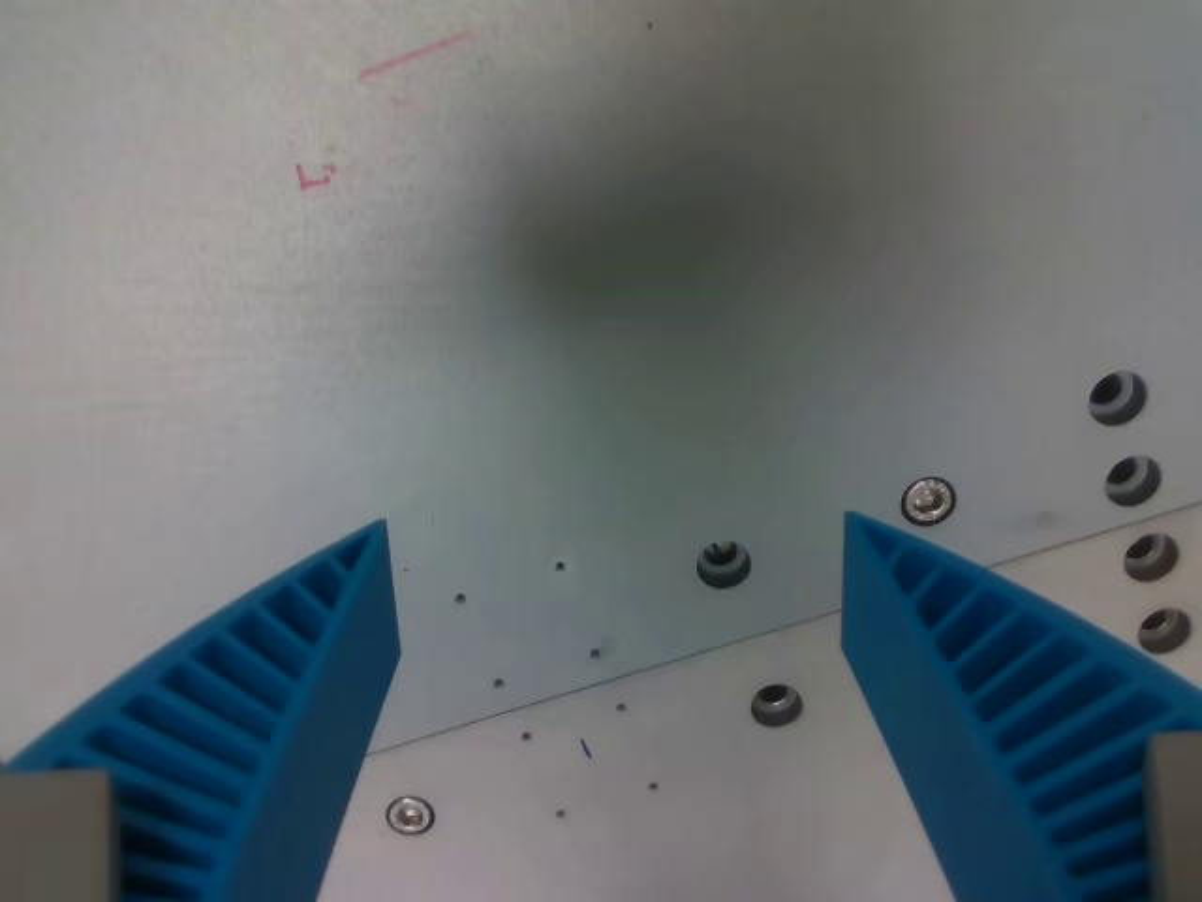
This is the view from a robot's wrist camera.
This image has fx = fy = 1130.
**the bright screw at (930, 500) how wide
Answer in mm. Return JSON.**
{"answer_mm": 16}

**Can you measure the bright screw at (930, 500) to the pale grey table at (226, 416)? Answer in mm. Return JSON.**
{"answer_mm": 221}

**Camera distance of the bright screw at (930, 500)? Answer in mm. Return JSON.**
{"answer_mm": 360}

